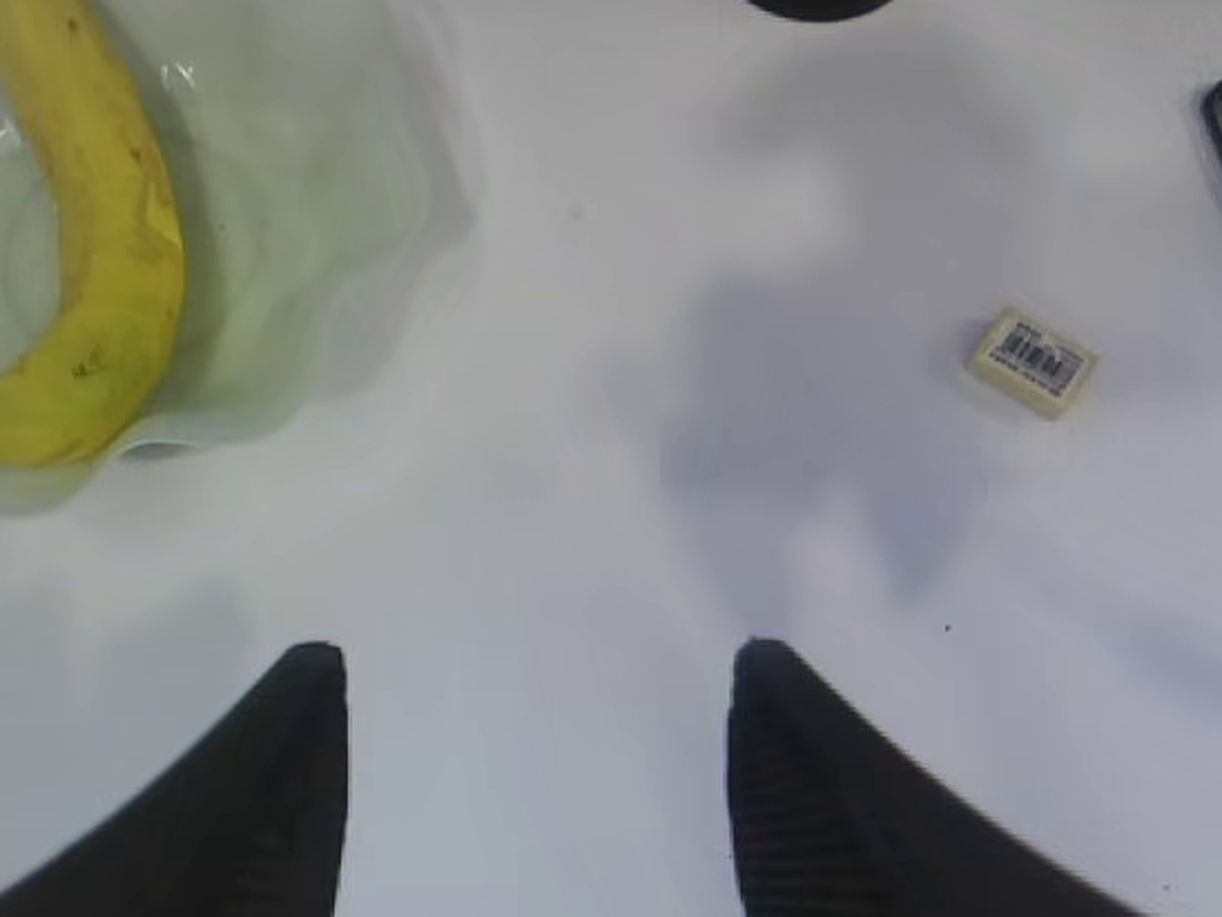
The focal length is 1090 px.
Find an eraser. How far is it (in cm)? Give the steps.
Position in the image: (1024, 358)
Edge pixels: (1012, 398), (1052, 331)
Size in pixels = sqrt((1052 - 1012)^2 + (398 - 331)^2) = 78 px
Real size: about 2.4 cm
Depth = focal length * real size / size in pixels = 1090 * 2.4 / 78 = 33.5 cm
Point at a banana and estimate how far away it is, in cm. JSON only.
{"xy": [54, 411], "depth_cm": 31.0}
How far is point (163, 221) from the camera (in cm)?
35.4
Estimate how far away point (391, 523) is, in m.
0.35
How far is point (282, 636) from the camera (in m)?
0.34
